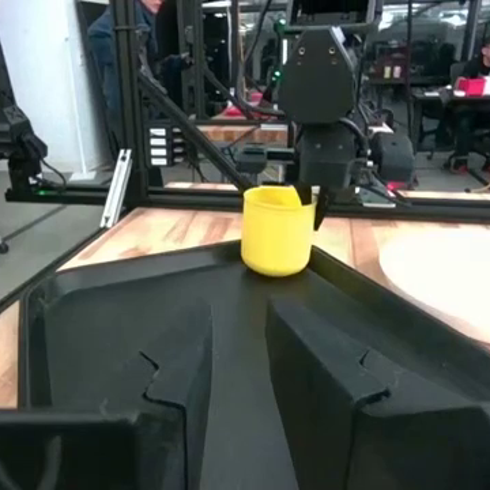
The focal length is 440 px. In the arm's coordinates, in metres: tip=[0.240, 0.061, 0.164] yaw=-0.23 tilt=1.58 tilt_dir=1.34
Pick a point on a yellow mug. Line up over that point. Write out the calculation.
Yellow mug: pixel (279, 219)
Spot straight below the gripper: below the image
Gap right in the image ≈ 0.063 m
Gap up in the image ≈ 0.384 m
Image right, in the arm's axes = (cos(yaw), sin(yaw)) = (cos(-0.23), sin(-0.23)) = (0.974, -0.228)
Image up, in the arm's axes = (-sin(yaw), cos(yaw)) = (0.228, 0.974)
Move = gap right × image right + gap up × image up = 0.063 × (0.974, -0.228) + 0.384 × (0.228, 0.974) = (0.149, 0.360) m
Goal = tip + move = (0.240, 0.061) + (0.149, 0.360) = (0.389, 0.421) m
Length of the move = √(0.149² + 0.360²) = 0.390 m
Already lined up (within 0.02 m)? 0.390 ≥ 0.02, so no
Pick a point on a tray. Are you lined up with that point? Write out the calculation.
Tray: pixel (101, 308)
Spot straight below the gripper: below the image
Gap right in the image ≈ -0.136 m
Gap up in the image ≈ 0.322 m
Image right, in the arm's axes = (cos(yaw), sin(yaw)) = (cos(-0.23), sin(-0.23)) = (0.974, -0.228)
Image up, in the arm's axes = (-sin(yaw), cos(yaw)) = (0.228, 0.974)
Move = gap right × image right + gap up × image up = -0.136 × (0.974, -0.228) + 0.322 × (0.228, 0.974) = (-0.059, 0.345) m
Goal = tip + move = (0.240, 0.061) + (-0.059, 0.345) = (0.181, 0.406) m
Length of the move = √((-0.059)² + 0.345²) = 0.350 m
Lined up (within 0.02 m)? 0.350 ≥ 0.02, so no
